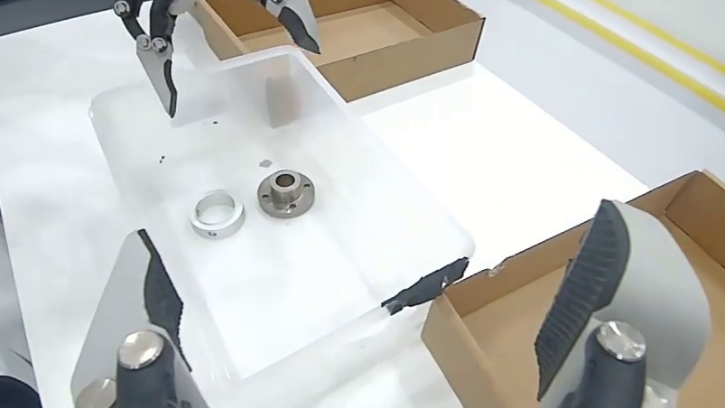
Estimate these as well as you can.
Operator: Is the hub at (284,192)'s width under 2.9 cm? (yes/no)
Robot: No.
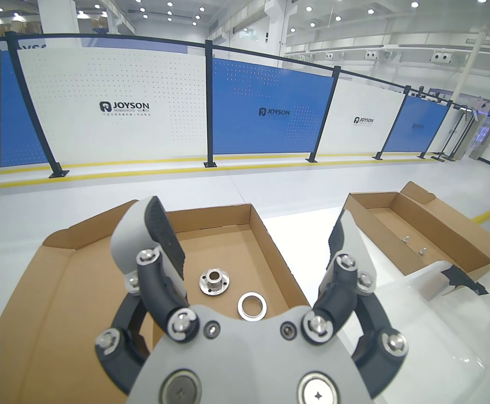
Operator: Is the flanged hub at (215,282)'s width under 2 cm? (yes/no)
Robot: No.
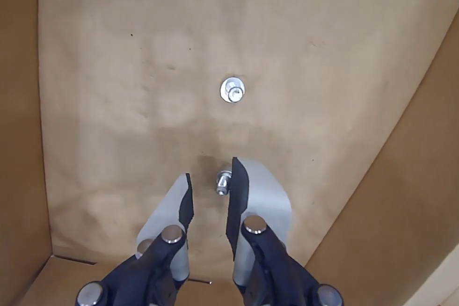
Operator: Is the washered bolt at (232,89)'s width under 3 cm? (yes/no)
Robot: Yes.
